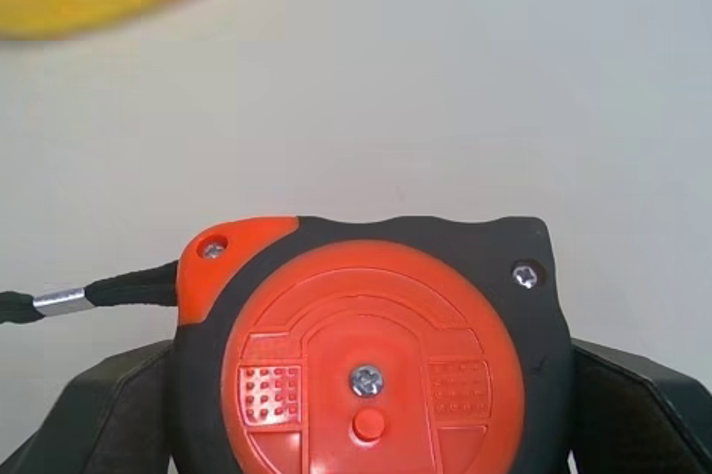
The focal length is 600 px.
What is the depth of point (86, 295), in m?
0.127
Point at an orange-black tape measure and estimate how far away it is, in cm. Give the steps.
Pixel: (369, 438)
Endpoints: (176, 406), (567, 406)
Size in pixels = 567 - 176 = 391 px
Real size: about 5.5 cm
Distance = focal length * real size / size in pixels = 600 * 5.5 / 391 = 8.4 cm
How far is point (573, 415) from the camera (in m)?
0.087
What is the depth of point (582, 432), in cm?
8.7
